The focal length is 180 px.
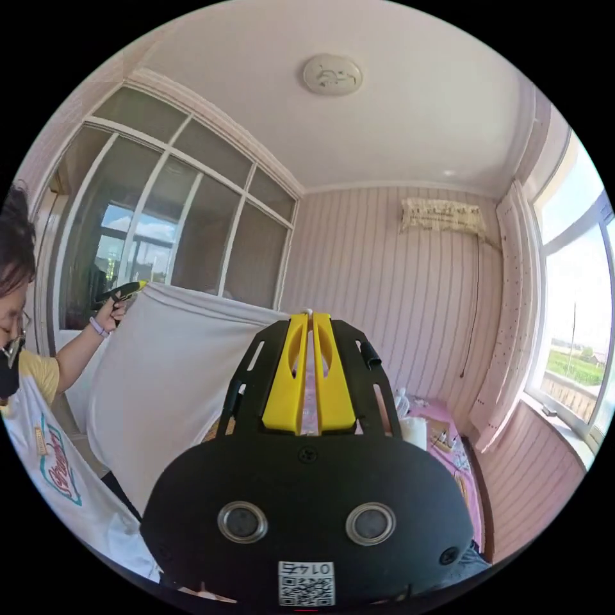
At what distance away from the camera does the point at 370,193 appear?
192.4cm

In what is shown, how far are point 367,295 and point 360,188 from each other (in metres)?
1.454

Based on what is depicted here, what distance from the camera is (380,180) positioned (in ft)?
5.895

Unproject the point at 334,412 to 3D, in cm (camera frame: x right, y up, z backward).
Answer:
(1.0, -3.7, -6.1)

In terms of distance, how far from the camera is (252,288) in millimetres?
2128

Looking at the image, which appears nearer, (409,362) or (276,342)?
(276,342)

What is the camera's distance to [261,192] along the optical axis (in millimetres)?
1803

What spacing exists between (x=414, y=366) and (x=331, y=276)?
1409 mm

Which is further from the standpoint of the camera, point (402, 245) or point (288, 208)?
point (288, 208)

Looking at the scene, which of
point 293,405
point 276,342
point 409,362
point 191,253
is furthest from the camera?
point 409,362

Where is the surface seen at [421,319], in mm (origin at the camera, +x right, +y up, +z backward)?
(1186, -59, -1661)

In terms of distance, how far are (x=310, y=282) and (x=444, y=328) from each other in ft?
5.450

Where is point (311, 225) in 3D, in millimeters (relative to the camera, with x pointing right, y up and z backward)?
(46, 1215, -2304)

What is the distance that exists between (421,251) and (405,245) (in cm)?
19.2

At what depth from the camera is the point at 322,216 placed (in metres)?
2.229

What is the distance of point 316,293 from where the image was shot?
7.351 ft

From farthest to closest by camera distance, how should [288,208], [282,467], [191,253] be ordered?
[288,208] > [191,253] > [282,467]

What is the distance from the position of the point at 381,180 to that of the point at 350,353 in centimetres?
257.1

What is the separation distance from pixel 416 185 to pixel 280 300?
2341mm

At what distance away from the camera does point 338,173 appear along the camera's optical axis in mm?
1815

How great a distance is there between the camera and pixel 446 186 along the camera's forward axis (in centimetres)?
142.7

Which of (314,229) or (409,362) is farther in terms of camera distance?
(314,229)

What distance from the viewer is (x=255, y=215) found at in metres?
1.857
